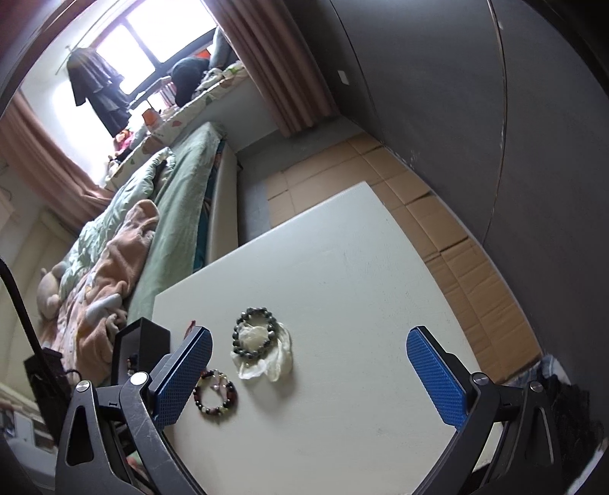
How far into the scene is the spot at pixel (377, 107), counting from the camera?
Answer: Estimated at 85.8 cm.
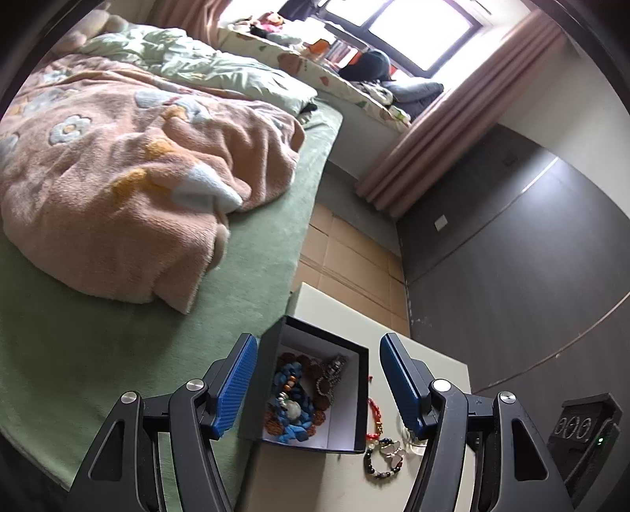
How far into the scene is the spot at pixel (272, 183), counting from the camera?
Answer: Estimated at 38.3 cm.
